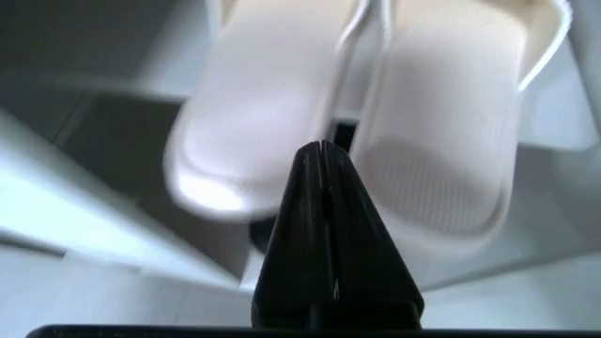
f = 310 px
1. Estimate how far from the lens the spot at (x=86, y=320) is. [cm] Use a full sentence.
Relative to the camera, the spot at (x=86, y=320) sits at a depth of 65.5 cm.
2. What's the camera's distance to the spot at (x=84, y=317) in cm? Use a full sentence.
The distance from the camera to the spot at (x=84, y=317) is 65.8 cm.
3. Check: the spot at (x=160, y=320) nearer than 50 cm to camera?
No
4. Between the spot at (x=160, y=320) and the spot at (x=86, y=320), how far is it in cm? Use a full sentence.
The Euclidean distance from the spot at (x=86, y=320) to the spot at (x=160, y=320) measures 15.8 cm.
